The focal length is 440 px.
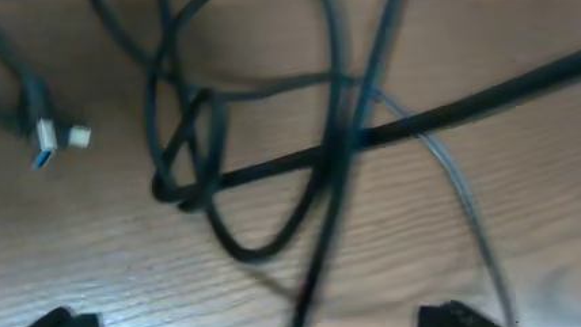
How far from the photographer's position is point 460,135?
0.883 feet

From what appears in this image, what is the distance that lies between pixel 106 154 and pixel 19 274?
0.058 m

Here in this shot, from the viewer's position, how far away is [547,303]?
291 mm

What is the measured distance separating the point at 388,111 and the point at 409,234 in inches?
2.68

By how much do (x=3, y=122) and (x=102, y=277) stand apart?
0.073 metres

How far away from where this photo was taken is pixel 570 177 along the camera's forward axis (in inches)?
12.19

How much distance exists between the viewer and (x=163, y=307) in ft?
0.613

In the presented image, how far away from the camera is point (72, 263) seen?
17.2cm

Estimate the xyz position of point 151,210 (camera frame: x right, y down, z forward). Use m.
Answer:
(-0.061, 0.021, 0.188)

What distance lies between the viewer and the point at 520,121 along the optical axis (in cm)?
29.2

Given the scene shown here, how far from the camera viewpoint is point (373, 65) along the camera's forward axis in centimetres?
24.6

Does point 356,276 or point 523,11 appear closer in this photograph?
point 356,276

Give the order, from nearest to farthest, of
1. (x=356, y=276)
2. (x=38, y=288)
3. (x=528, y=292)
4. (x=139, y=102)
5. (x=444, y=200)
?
(x=38, y=288)
(x=139, y=102)
(x=356, y=276)
(x=444, y=200)
(x=528, y=292)

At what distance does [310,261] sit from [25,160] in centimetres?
13.6

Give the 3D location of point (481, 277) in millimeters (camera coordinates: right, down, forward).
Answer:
(113, 68, 268)

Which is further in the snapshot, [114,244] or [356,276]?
[356,276]

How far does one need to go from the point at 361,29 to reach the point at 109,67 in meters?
0.134

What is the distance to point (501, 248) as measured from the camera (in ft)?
0.908

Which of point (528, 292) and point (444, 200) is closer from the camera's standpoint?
point (444, 200)

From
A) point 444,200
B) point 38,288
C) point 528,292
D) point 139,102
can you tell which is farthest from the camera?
point 528,292

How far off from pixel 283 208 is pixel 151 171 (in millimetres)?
65

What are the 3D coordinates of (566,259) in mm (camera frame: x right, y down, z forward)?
(182, 64, 302)

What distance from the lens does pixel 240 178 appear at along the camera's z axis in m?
0.207
